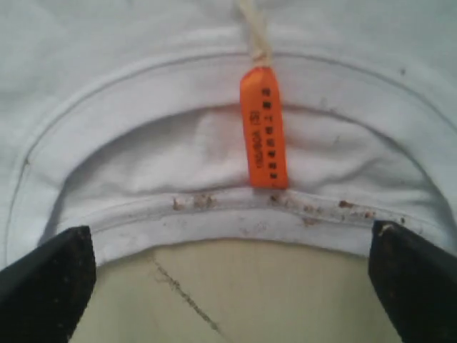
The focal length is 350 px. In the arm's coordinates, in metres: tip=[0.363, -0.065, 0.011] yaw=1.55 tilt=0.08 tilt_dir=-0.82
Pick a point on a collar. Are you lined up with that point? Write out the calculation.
Collar: pixel (214, 207)
Spot straight below the gripper: (234, 210)
Offset right in the picture: about -0.008 m
Offset up in the picture: about 0.001 m
Picture right, in the arm's axes = (cos(yaw), sin(yaw)) = (cos(1.55), sin(1.55)) = (0.021, 1.000)
Picture up, in the arm's axes = (-sin(yaw), cos(yaw)) = (-1.000, 0.021)
Move = offset right * picture right + offset up * picture up = -0.008 * (0.021, 1.000) + 0.001 * (-1.000, 0.021) = (-0.001, -0.008) m
Goal = tip + move = (0.363, -0.065) + (-0.001, -0.008) = (0.362, -0.073) m
Distance to move = sqrt((-0.001)^2 + (-0.008)^2) = 0.008 m
Lined up (within 0.02 m)? 0.008 < 0.02, so yes
